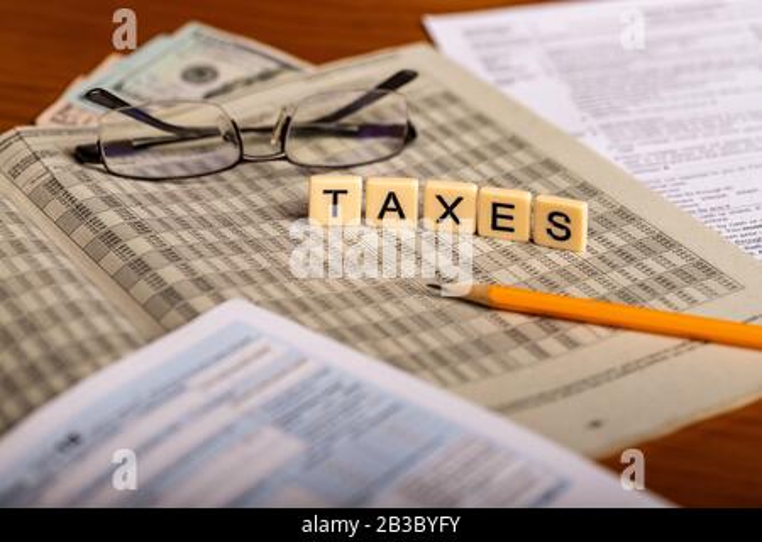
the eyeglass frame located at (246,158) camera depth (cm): 77
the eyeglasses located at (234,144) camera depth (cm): 77
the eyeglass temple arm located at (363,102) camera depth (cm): 80
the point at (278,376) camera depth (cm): 64
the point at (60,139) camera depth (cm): 77
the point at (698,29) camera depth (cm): 90
